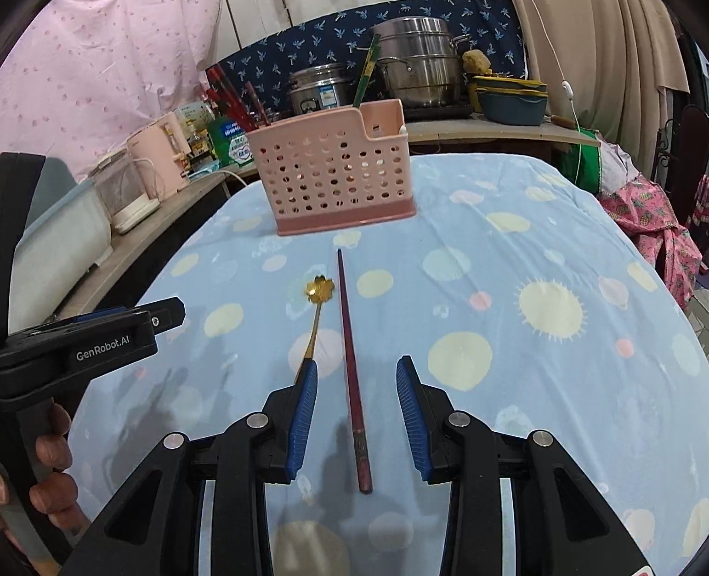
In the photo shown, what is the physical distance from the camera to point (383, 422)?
16.1 centimetres

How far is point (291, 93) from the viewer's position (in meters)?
0.84

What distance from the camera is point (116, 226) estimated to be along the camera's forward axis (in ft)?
1.80

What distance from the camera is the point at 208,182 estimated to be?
0.63m

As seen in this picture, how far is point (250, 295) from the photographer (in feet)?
0.94

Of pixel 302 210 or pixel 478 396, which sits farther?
pixel 302 210

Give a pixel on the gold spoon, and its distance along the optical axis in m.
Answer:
[316, 311], 0.248 m

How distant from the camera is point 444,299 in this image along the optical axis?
226mm

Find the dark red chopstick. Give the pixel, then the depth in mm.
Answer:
[350, 369], 194 mm

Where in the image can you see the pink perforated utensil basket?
(336, 173)

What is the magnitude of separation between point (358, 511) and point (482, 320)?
159mm

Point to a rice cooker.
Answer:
(320, 93)

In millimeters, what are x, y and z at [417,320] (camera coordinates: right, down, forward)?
(49, 25, 216)

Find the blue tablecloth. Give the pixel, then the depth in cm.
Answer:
(515,355), 17.2 cm

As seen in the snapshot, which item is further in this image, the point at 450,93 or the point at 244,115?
the point at 450,93

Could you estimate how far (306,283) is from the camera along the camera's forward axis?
0.918ft

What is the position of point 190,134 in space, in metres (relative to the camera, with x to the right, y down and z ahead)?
(-0.655, -0.620, 0.881)

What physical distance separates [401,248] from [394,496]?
230 mm

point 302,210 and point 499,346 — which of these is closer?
point 499,346

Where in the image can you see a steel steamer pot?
(418, 63)

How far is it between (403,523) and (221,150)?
36.82 inches

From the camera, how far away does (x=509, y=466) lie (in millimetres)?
61

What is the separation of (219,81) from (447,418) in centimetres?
36.6
